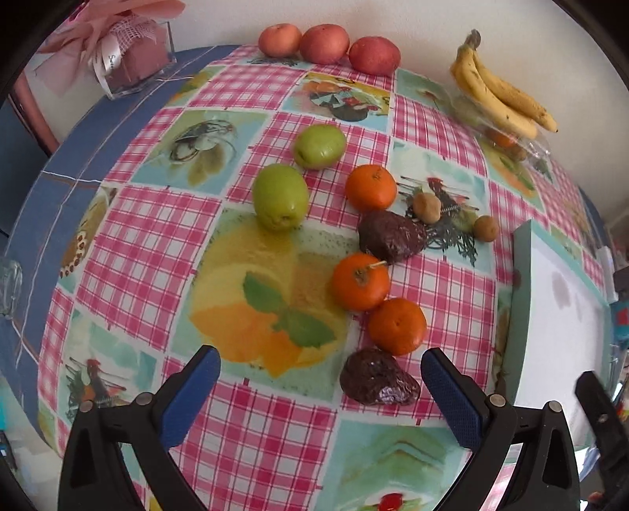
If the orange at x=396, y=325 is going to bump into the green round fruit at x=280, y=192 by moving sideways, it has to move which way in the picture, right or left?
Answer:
left
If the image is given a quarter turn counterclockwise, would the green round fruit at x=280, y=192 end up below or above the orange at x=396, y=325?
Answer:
below
